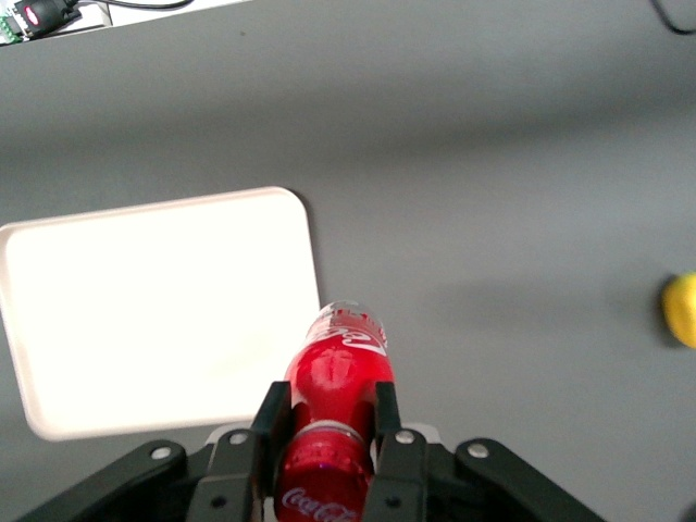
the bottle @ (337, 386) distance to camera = 14.6 centimeters
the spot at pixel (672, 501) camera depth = 51.1 centimeters
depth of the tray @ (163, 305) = 47.9 centimeters
